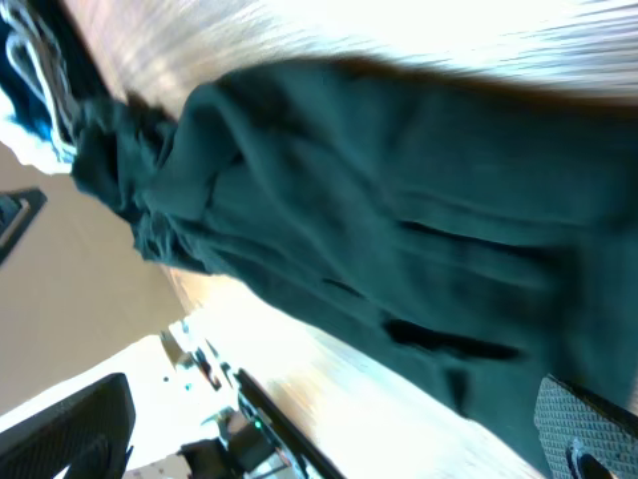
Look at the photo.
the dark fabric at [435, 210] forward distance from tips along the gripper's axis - 3.5 centimeters
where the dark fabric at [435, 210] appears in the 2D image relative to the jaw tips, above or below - above
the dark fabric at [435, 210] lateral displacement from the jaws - 2.4 centimeters to the right
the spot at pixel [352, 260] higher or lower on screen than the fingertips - higher
